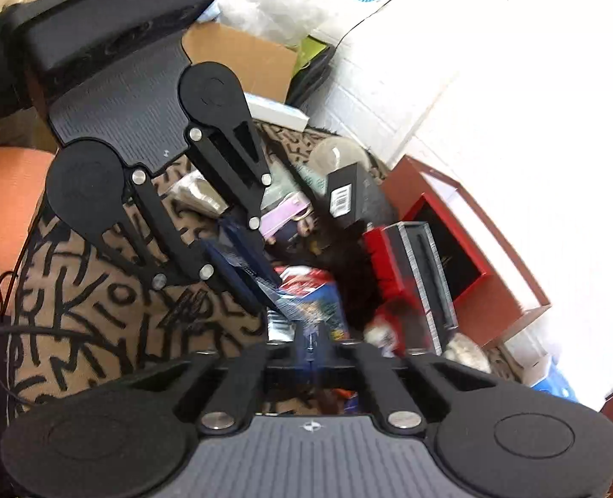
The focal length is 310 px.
Question: Given point <74, 249> and point <453, 374>, return the one closer to the camera. Return JSON.
Answer: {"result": "point <453, 374>"}

Question: Out of point <117, 274> and point <341, 30>, which one is the farther away? Return JSON.
Answer: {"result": "point <341, 30>"}

Question: Point <256, 275> is it farther from camera than point <112, 68>? Return JSON.
Answer: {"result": true}

Question: Checking: how far is point <161, 345> from my camera right now? (in mm) Return JSON.
Answer: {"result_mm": 196}

Question: Please compute the straight-line distance between point <341, 30> and point <74, 249>. (in mm) Return JSON.
Answer: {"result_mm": 954}

